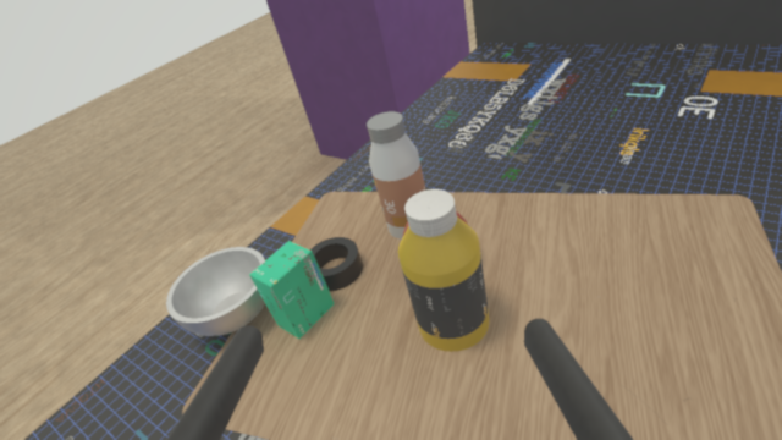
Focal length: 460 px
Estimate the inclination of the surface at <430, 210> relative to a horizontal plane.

Approximately 0°

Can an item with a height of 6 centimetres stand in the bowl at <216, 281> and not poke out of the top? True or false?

False

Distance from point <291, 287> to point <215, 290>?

Approximately 11 centimetres

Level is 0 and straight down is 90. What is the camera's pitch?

Approximately 37°

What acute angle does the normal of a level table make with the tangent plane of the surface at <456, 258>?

Approximately 31°

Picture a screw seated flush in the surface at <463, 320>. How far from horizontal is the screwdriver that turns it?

Approximately 0°

